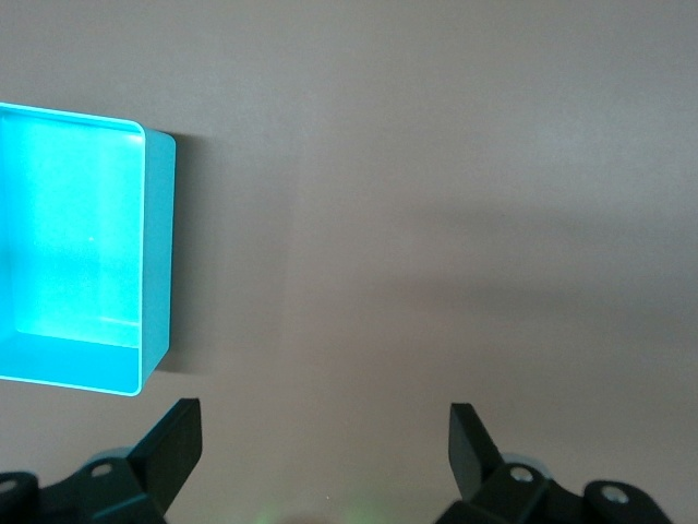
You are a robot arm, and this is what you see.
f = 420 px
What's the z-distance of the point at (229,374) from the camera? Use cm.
61.1
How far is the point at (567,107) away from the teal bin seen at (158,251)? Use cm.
53.5
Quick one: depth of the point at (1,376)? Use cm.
50.5
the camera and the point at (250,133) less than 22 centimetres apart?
No.
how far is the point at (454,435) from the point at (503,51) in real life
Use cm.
50.3
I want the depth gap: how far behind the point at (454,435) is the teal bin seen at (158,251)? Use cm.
37.8
